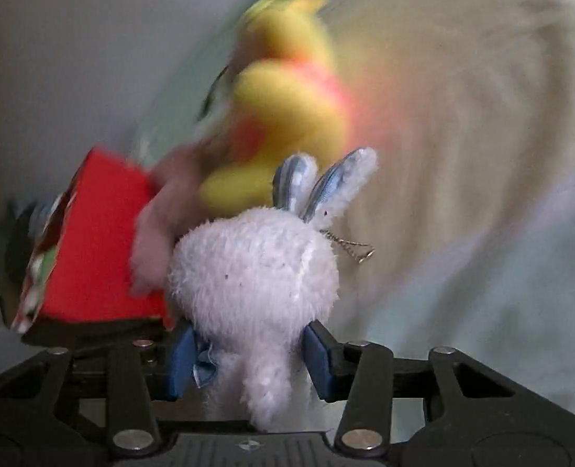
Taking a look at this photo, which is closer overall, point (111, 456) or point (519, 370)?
point (111, 456)

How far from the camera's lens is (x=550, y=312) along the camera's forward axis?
11.5cm

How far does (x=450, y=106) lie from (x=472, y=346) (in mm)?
120

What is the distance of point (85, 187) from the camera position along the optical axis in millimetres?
313

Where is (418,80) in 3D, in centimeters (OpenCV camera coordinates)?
(7.8, -8.8, 20.7)

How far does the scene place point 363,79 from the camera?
0.25 meters

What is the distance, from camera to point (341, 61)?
0.909 feet

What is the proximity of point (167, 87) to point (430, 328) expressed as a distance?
733mm

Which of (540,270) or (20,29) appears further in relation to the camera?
(20,29)

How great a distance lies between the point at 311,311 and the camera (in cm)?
12.8

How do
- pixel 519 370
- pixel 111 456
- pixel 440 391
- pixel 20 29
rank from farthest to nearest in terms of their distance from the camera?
1. pixel 20 29
2. pixel 519 370
3. pixel 440 391
4. pixel 111 456

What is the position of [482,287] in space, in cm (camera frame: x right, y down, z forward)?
(7.7, 2.1, 14.0)

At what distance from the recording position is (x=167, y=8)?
0.64 meters

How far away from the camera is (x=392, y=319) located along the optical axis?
0.550 feet

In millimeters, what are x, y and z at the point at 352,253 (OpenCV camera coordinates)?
(34, 10, 201)

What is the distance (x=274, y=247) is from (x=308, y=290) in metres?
0.02

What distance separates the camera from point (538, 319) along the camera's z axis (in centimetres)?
11.7

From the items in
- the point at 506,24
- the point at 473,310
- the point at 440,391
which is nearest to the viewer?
the point at 440,391

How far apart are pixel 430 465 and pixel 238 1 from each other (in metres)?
0.70

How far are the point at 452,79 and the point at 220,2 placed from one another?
2.012 ft

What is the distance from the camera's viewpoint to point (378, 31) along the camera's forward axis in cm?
25.4

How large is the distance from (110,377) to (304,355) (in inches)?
2.61

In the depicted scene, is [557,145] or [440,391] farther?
[557,145]
